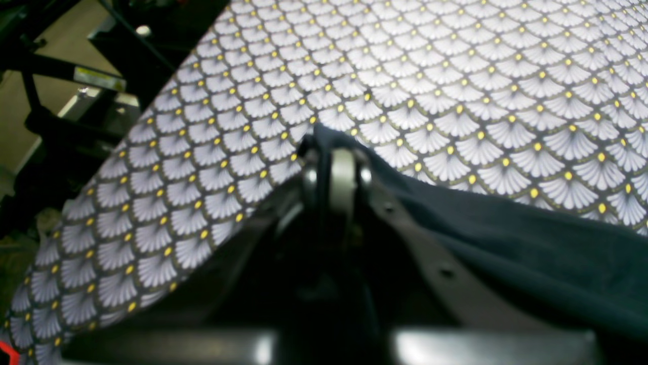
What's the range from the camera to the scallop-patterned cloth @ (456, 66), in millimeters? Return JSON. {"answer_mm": 252}
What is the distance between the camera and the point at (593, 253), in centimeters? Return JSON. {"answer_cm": 15.3}
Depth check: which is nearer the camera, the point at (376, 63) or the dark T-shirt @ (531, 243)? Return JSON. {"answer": "dark T-shirt @ (531, 243)"}
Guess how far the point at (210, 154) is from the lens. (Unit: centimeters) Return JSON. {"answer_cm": 24.3}
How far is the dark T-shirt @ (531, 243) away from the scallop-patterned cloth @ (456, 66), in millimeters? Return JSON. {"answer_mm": 171}
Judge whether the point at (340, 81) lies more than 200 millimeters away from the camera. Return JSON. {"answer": true}
